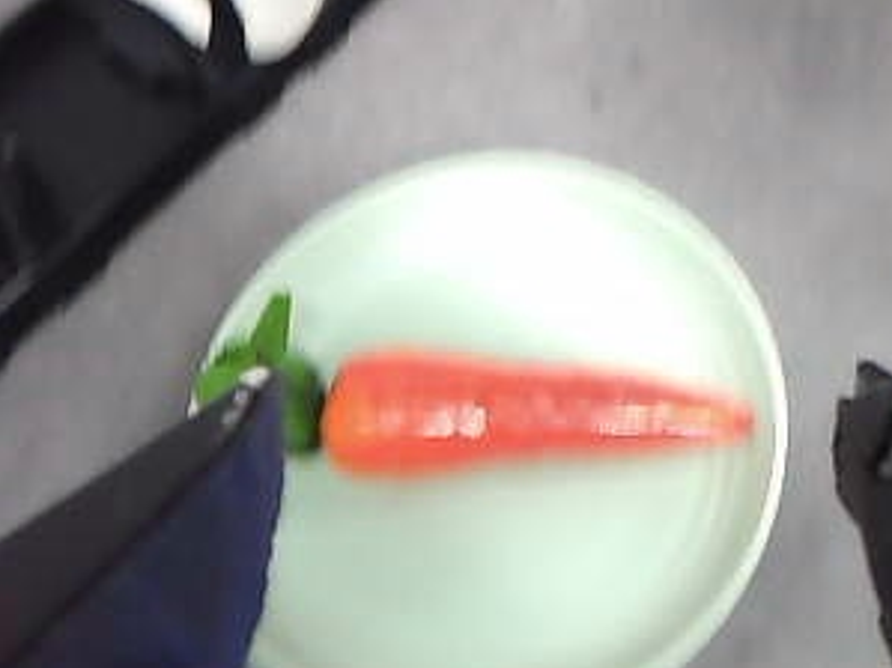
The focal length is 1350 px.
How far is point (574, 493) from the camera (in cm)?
45.9
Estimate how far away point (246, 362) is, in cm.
43.8
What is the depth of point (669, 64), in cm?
55.1
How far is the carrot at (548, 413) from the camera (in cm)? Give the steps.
Actual span ≈ 14.3 cm
Opposite edges: (323, 413), (750, 413)
Span in pixels = 750 - 323 = 427 px
Distance = focal length · actual span / span in pixels = 1350 · 14.3 / 427 = 45.2 cm
